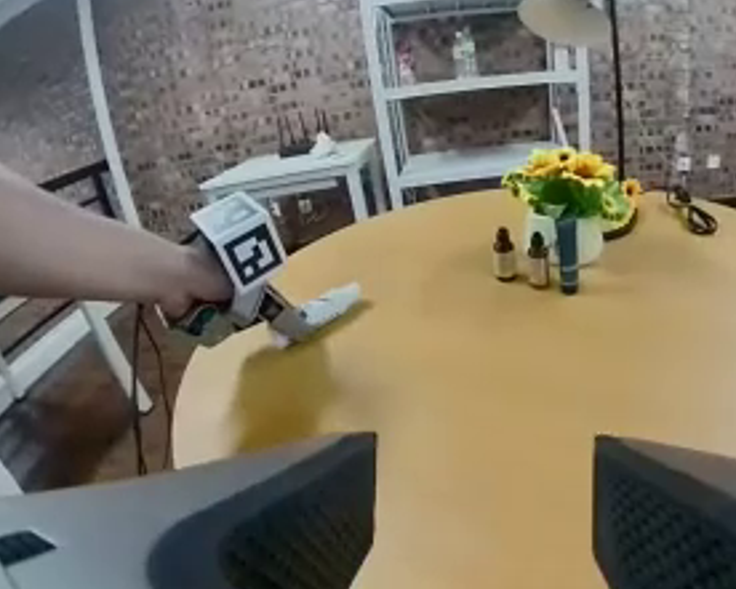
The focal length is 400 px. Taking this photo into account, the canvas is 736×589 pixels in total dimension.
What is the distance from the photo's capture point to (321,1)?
212.8cm

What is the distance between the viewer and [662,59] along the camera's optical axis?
1742 millimetres

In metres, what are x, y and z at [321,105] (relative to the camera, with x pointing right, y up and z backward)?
(-0.339, 1.179, -2.442)

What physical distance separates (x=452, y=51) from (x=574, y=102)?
822mm

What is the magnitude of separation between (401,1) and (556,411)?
177.0 centimetres

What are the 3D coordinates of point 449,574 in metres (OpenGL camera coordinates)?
(0.045, -0.196, -0.254)

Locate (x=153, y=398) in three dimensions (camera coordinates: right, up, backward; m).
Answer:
(-1.028, -0.497, -1.923)

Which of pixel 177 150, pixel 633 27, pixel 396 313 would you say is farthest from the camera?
pixel 177 150

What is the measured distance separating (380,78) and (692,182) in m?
2.176

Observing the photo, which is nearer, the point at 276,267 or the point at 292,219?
the point at 276,267

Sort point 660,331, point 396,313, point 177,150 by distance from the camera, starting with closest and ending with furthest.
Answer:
point 660,331, point 396,313, point 177,150

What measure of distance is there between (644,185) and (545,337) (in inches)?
96.60

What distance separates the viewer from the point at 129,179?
3059 mm

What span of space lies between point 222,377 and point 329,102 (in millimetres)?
2284

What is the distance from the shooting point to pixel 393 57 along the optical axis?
7.060ft

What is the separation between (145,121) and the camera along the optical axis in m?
2.790

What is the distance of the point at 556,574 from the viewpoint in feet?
0.740

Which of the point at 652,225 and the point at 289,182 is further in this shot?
the point at 289,182

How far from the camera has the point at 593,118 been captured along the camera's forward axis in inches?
80.73

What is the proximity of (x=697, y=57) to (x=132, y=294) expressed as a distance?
2.939 meters

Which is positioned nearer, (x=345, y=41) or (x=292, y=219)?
(x=345, y=41)

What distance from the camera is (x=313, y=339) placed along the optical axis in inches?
22.24

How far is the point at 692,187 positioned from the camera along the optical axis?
2.056 m
